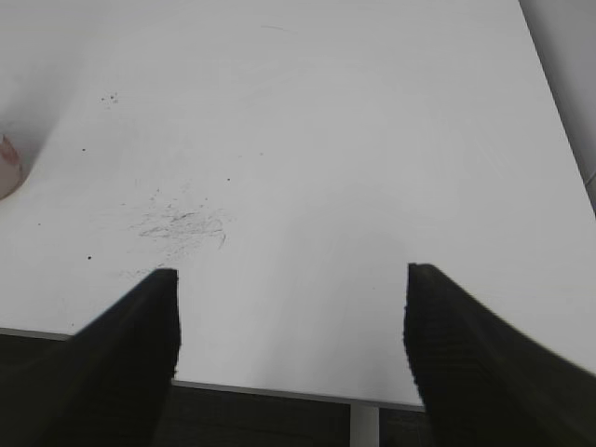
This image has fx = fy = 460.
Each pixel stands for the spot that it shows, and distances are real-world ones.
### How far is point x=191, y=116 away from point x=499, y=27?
411 mm

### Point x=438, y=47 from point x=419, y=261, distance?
306 mm

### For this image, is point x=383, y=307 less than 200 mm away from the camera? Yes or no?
No

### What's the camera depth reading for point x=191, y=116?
485 mm

